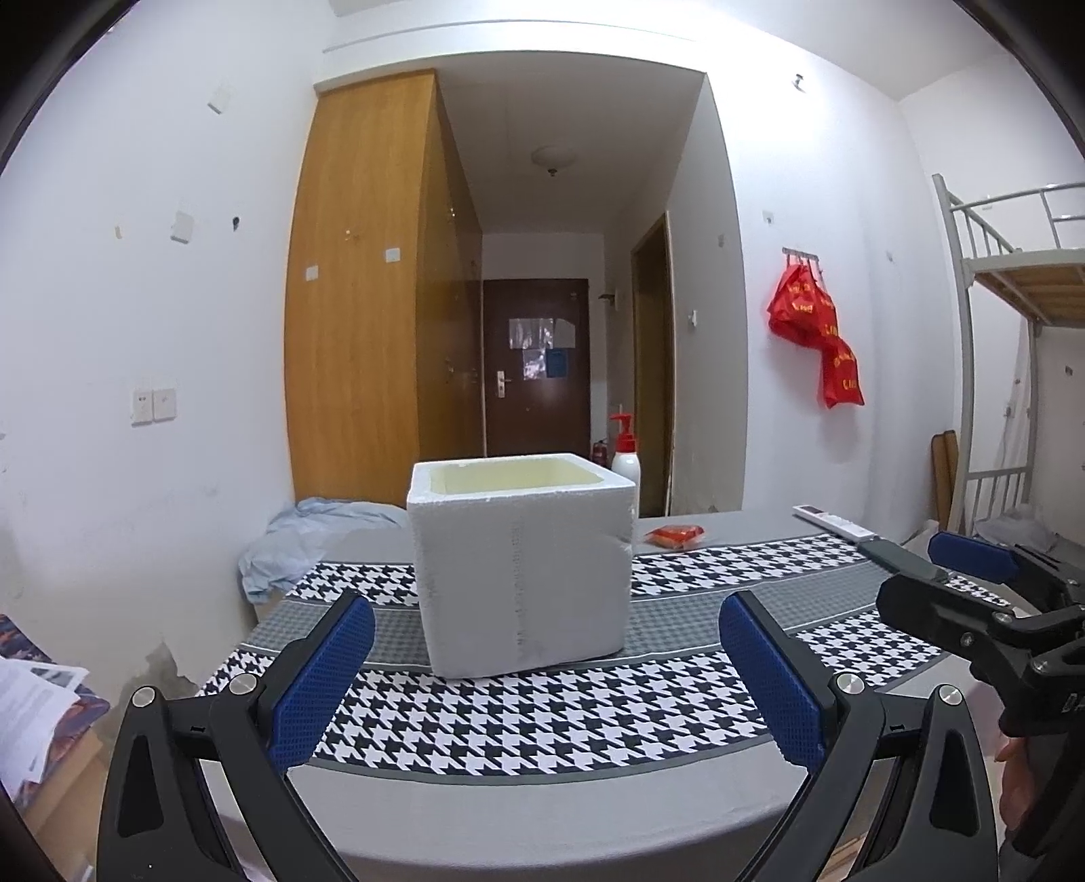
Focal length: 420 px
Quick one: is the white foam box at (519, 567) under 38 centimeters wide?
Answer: Yep
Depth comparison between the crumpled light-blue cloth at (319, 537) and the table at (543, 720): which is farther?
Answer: The crumpled light-blue cloth
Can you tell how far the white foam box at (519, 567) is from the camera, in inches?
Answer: ~12.4 inches
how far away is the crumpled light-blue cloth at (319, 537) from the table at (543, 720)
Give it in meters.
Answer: ~1.274 meters
